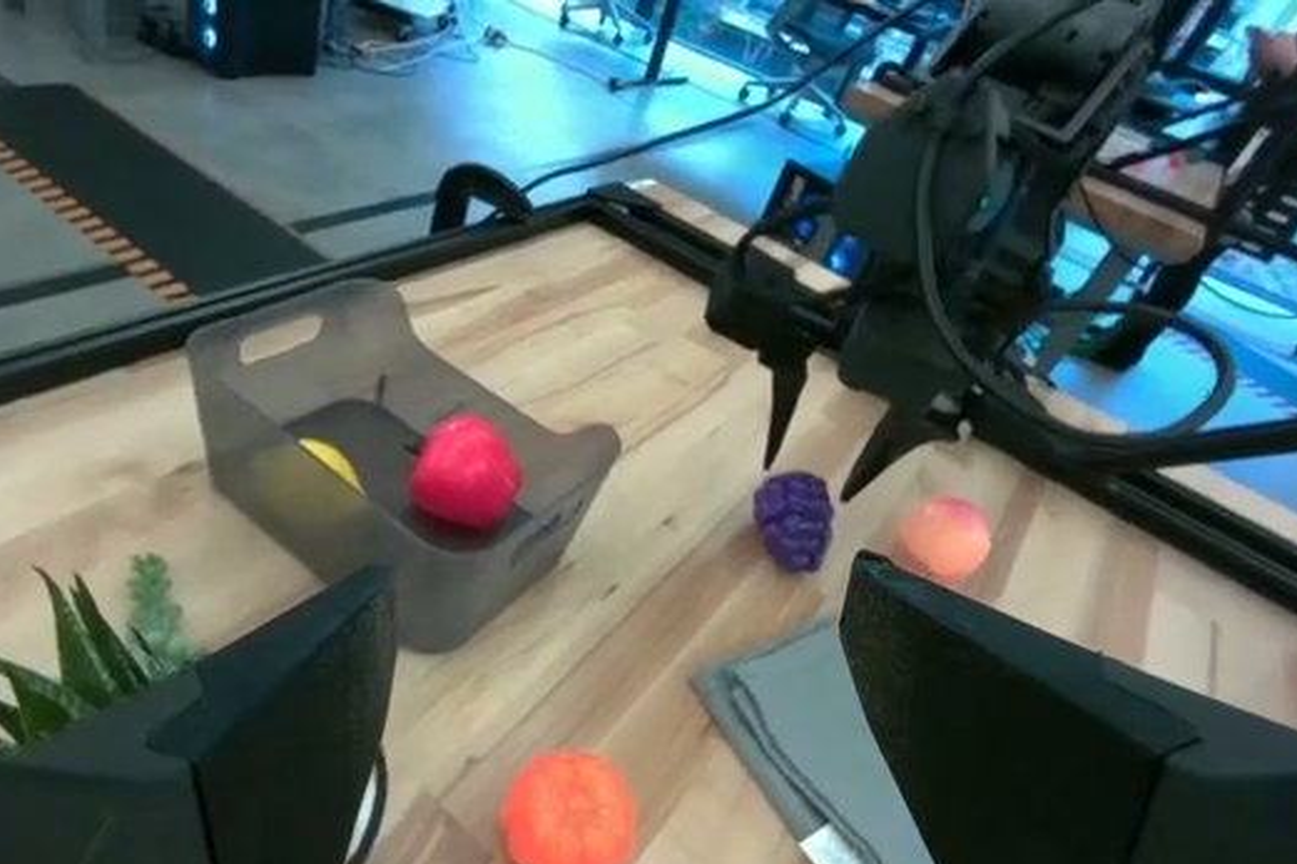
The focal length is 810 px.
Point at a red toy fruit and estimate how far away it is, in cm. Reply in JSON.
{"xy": [469, 471], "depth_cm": 42.1}
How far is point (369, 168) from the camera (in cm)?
312.1
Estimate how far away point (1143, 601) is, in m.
0.56
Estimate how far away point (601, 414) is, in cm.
57.7
